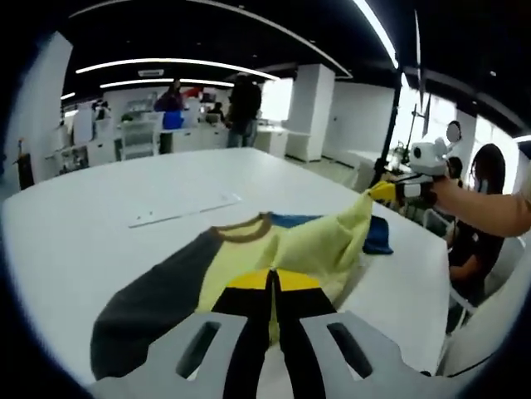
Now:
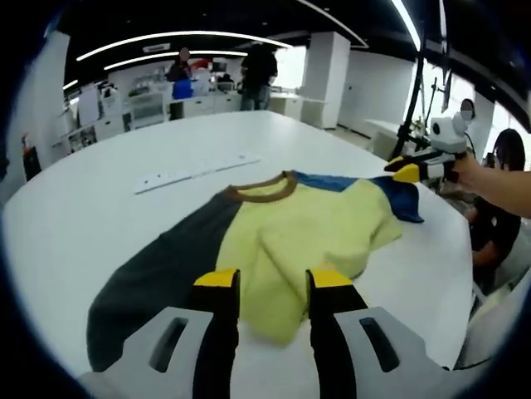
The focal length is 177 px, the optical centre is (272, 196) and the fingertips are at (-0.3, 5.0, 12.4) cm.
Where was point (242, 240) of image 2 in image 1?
[223, 274]
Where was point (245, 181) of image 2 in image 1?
[225, 222]
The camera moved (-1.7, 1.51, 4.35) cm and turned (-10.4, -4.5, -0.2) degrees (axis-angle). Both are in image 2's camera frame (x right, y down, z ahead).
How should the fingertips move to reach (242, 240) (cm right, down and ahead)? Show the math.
Match in image 1: (223, 274)
Lens distortion: small
Corrected for the turn = (223, 274) rotated by (10.4, 4.5, 0.2) degrees = (240, 237)
Disparity in y = 237 - 240 = -3 px, too small to triangulate
Depth by eye ≈ 21.5 cm
Right of the camera ≈ -3.7 cm
Down from the camera ≈ 5.5 cm
From the fingertips = (right, down, depth) - fingertips = (-3.7, 5.5, 21.5) - (-0.3, 5.0, 12.4) = (-3.4, 0.5, 9.1) cm
Would closing now pinch that exact spot? no
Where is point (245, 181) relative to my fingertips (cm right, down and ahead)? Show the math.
Match in image 1: (225, 222)
Lens distortion: small
Corrected for the turn = (225, 222) rotated by (10.4, 4.5, 0.2) degrees = (240, 189)
Disparity in y = 189 - 181 = 8 px, too small to triangulate
Depth by eye ≈ 32.9 cm
Right of the camera = (x - centre x) × depth / focal length = (245 - 272) × 32.9 / 177 = -5.0 cm
Down from the camera = (y - centre y) × depth / focal length = (181 - 196) × 32.9 / 177 = -2.8 cm
From the fingertips = (right, down, depth) - fingertips = (-5.0, -2.8, 32.9) - (-0.3, 5.0, 12.4) = (-4.7, -7.8, 20.5) cm
Would closing now pinch that exact spot? no
